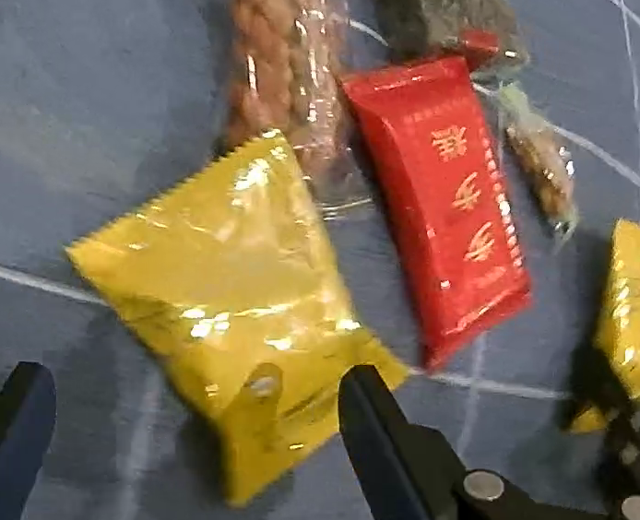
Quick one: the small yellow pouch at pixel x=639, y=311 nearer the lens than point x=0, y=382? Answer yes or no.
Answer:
No.
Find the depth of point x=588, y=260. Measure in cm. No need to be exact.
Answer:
26cm.
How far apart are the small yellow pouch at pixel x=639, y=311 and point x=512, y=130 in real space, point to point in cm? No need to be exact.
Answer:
10cm.
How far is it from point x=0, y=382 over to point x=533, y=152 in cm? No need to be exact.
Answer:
22cm.
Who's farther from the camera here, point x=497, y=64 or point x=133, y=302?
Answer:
Point x=497, y=64.
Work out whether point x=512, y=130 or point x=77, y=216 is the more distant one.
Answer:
Point x=512, y=130.
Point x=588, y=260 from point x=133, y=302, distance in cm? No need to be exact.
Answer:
22cm.
